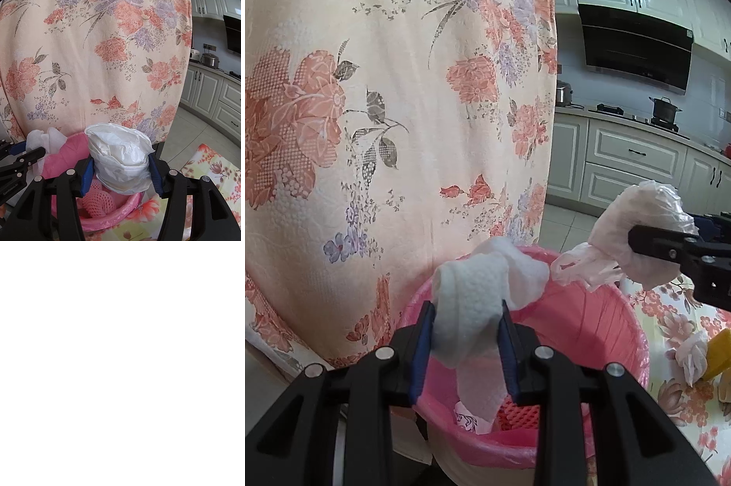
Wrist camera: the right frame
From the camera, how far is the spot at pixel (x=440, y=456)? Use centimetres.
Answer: 22.9
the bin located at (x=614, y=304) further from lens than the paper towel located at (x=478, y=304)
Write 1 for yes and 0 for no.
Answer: 1
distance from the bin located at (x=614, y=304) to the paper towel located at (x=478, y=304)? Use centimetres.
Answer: 20.1
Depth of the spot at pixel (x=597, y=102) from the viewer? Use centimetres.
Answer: 166.6
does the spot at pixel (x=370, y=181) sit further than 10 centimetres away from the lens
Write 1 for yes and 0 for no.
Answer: 1
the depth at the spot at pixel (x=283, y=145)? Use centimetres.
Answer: 8.7
